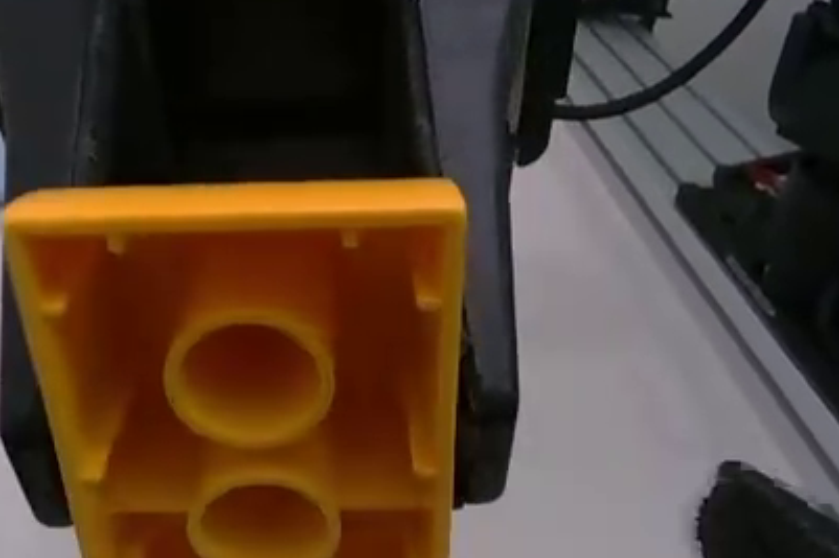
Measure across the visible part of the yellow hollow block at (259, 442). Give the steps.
Physical size ~ 3.2 cm
Edges: (55, 442), (452, 442)
Apparent size = 452 - 55 = 397 px
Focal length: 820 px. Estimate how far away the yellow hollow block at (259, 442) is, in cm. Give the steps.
Depth = focal length * physical size / apparent size = 820 * 3.2 / 397 = 6.6 cm
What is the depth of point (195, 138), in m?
0.135
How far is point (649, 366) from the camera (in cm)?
45.2
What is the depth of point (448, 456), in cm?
6.8
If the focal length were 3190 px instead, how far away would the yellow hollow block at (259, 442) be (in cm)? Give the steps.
Depth = focal length * physical size / apparent size = 3190 * 3.2 / 397 = 25.7 cm
